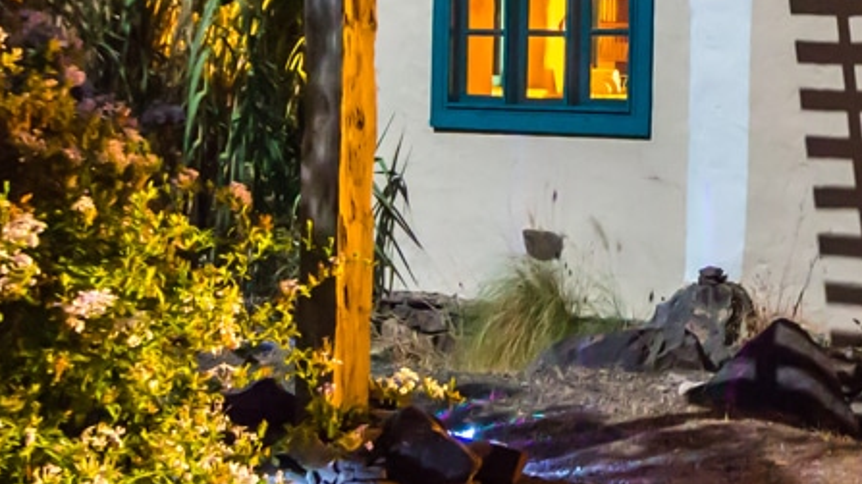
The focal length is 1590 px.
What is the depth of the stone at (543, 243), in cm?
803.1
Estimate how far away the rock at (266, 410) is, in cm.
518.8
